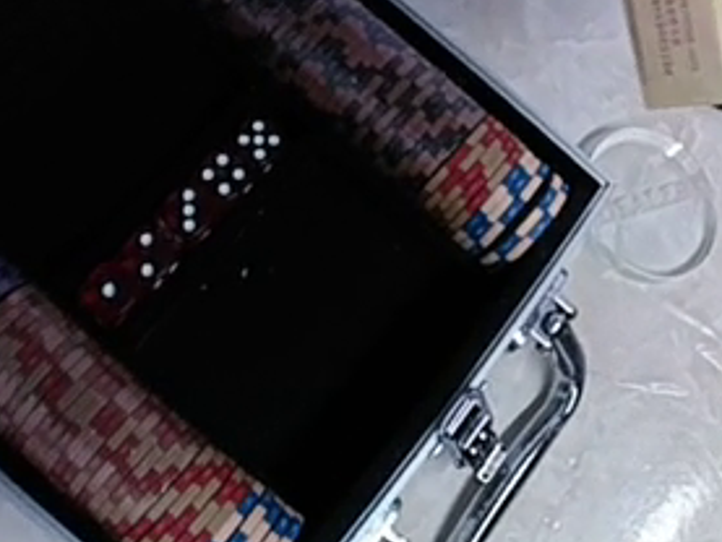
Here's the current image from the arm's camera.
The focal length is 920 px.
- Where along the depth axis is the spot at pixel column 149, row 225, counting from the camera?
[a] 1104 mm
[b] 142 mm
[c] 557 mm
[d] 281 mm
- [d] 281 mm
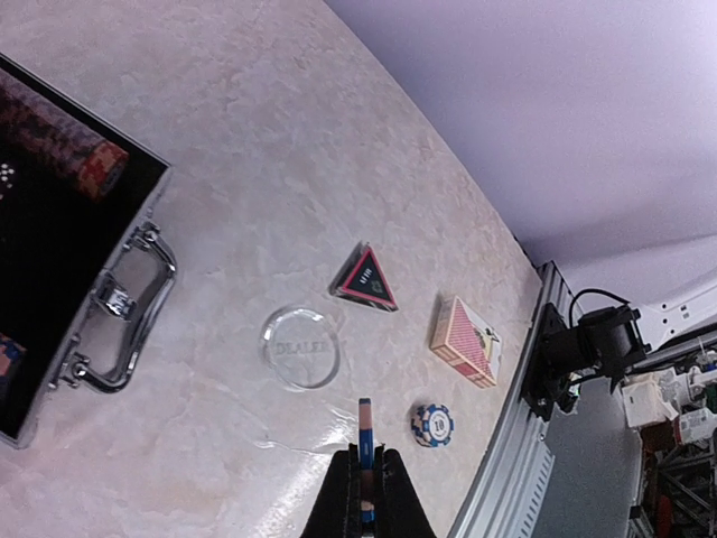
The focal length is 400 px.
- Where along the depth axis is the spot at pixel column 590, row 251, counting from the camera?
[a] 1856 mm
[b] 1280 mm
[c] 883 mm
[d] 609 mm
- [d] 609 mm
